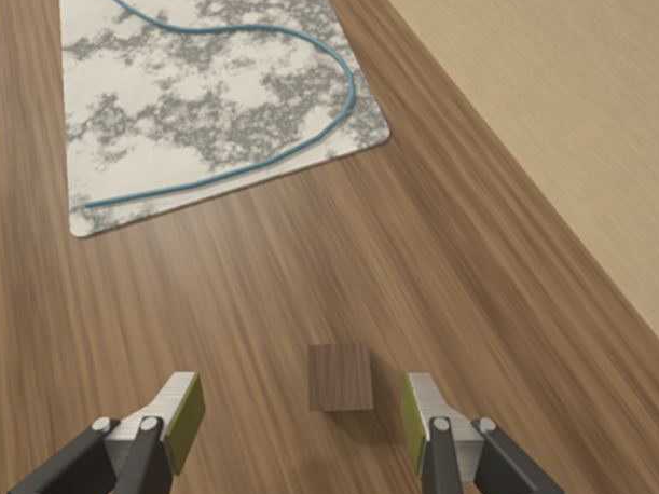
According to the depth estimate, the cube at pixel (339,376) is 15.9 centimetres from the camera.
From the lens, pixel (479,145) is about 23.1 centimetres away.
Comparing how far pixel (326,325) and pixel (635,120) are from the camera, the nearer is pixel (326,325).
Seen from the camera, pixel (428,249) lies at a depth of 20.8 centimetres.
